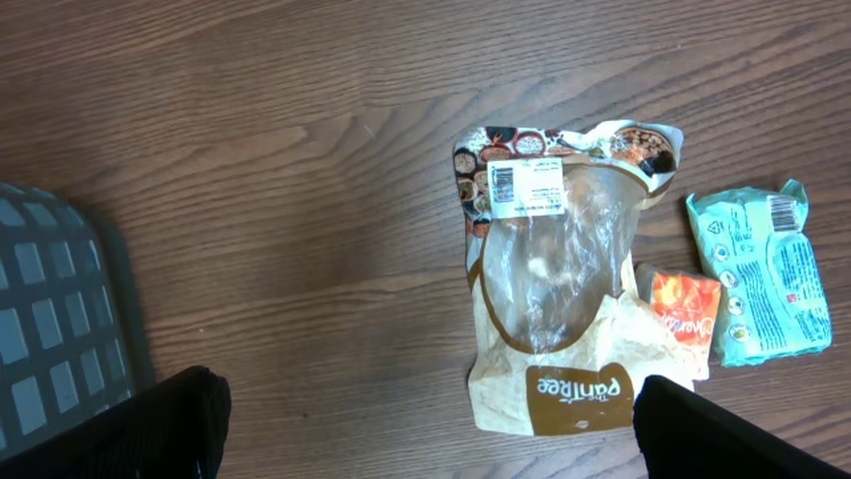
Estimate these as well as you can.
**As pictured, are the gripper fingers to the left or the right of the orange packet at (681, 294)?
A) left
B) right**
A)

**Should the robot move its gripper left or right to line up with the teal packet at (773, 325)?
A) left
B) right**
B)

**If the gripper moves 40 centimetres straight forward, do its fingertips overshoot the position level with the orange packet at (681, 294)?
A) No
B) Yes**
B)

